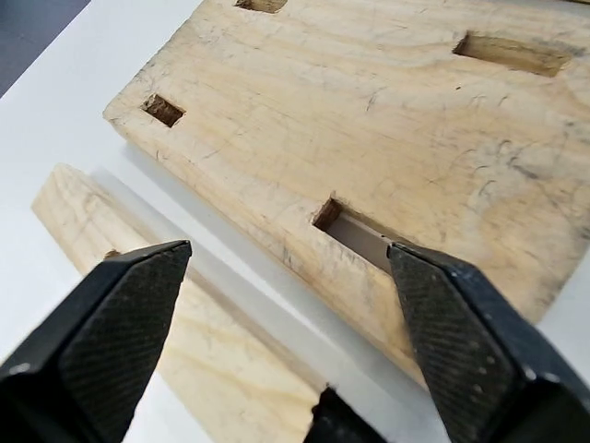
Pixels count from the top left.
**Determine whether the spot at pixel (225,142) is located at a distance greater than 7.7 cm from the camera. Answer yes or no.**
yes

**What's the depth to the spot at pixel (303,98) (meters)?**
approximately 0.125 m

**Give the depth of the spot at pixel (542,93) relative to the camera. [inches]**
approximately 4.0 in

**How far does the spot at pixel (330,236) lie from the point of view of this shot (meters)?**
approximately 0.103 m

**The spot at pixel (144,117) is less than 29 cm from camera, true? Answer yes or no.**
yes

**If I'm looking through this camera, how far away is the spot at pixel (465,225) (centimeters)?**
approximately 9.0 cm

